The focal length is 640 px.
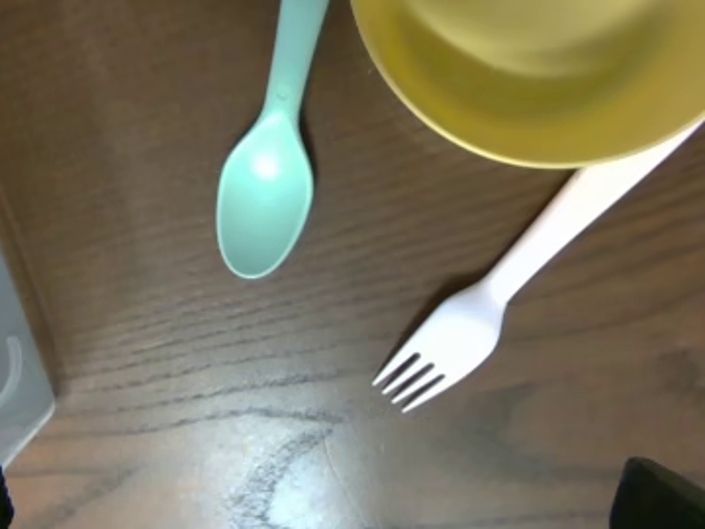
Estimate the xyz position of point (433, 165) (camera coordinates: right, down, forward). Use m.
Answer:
(0.028, -0.035, 0.228)

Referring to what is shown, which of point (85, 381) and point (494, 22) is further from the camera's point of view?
point (85, 381)

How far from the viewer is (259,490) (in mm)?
252

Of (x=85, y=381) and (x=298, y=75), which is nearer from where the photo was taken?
(x=298, y=75)

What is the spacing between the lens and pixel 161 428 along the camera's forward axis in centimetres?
24.8

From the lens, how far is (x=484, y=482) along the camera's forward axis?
0.823 feet

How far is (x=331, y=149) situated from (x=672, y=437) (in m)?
0.166

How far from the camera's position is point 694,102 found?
18.5 cm

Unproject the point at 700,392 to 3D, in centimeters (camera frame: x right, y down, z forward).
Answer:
(12.7, 4.7, 24.3)

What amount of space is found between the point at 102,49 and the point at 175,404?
0.446 feet

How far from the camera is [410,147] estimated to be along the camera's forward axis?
0.745ft

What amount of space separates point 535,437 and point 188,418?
0.134 m

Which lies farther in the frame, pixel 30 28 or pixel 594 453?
pixel 594 453

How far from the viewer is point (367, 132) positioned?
0.742ft

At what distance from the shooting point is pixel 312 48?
0.214m

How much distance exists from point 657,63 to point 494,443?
0.144 meters

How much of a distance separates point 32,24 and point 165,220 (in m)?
0.084

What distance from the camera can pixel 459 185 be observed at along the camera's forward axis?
0.753 feet

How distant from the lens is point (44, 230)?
0.766ft

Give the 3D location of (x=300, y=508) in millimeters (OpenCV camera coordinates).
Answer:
(-21, 98, 254)

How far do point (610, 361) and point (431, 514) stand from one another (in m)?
0.090
